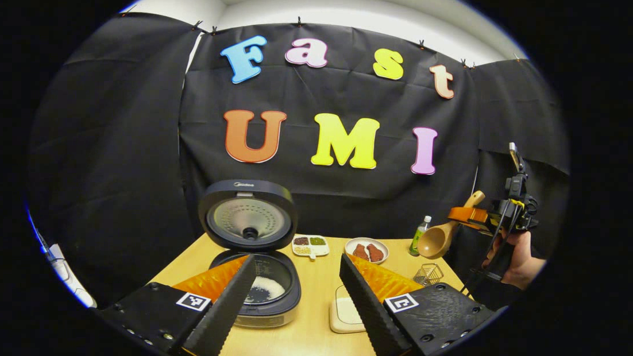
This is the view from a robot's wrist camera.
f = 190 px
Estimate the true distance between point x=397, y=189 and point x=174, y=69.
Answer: roughly 55.9 inches
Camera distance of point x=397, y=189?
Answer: roughly 35.7 inches
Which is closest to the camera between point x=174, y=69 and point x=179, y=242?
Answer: point x=174, y=69
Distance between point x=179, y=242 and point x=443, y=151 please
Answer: roughly 63.5 inches
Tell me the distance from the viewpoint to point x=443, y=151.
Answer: roughly 33.3 inches
